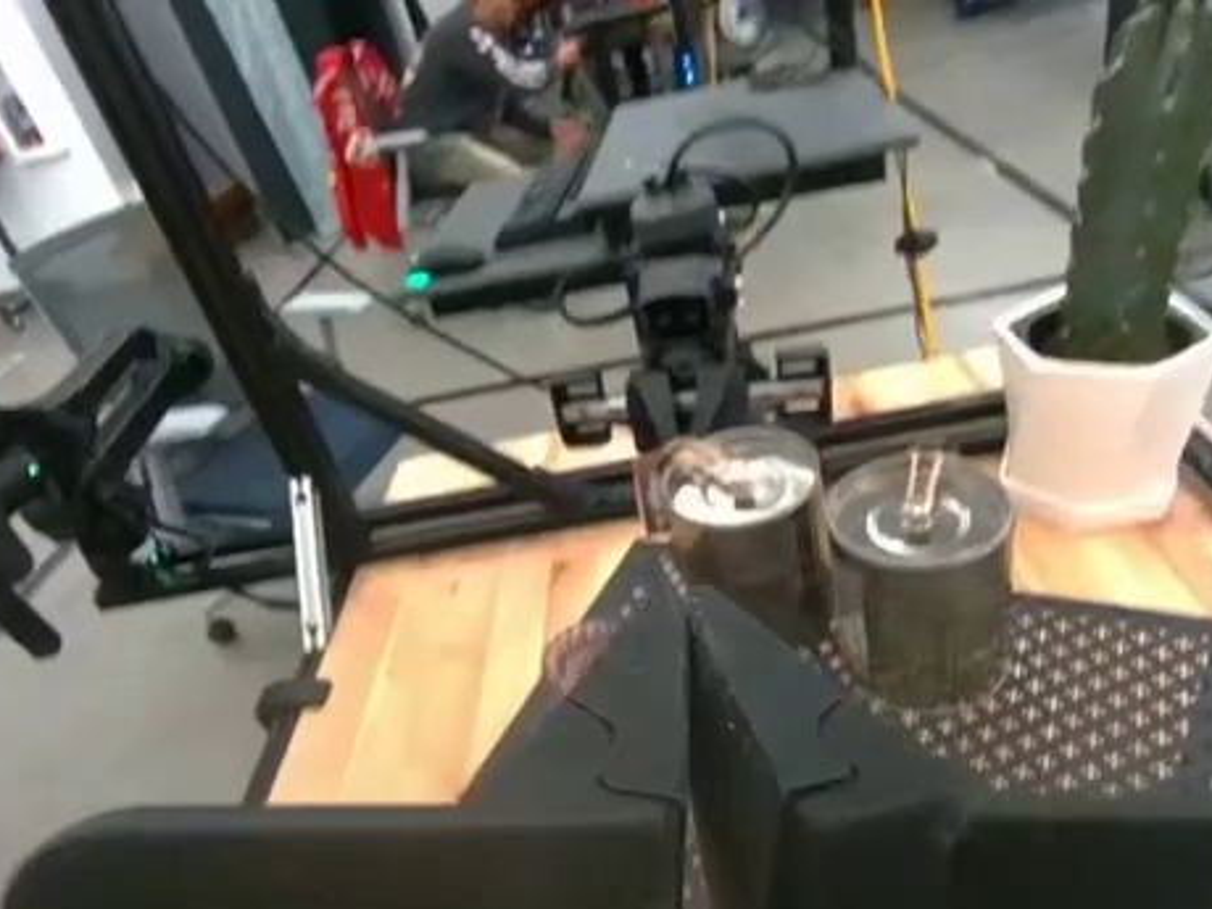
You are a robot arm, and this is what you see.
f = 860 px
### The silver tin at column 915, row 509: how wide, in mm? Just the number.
65

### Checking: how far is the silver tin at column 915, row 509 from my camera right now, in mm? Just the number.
363

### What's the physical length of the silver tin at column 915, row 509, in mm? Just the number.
113

